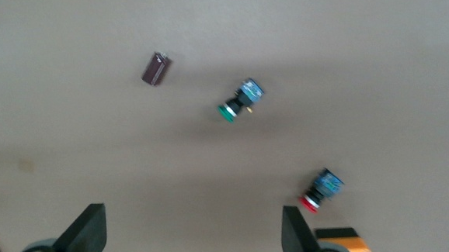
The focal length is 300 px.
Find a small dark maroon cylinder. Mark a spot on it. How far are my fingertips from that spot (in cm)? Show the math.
Where the fingertips would meet: at (196, 212), depth ≈ 16.4 cm
Small dark maroon cylinder: at (160, 63), depth ≈ 49.3 cm
Ahead = object depth - fingertip depth = 49.3 - 16.4 = 32.9 cm
Right of the fingertips ≈ -8.1 cm
Down from the fingertips ≈ -12.5 cm
Straight-line distance = sqrt(ahead^2 + right^2 + down^2) = sqrt(32.9^2 + (-8.1)^2 + (-12.5)^2) = 36.1 cm
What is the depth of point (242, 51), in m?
0.510
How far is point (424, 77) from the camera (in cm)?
51.0
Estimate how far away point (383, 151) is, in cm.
53.9
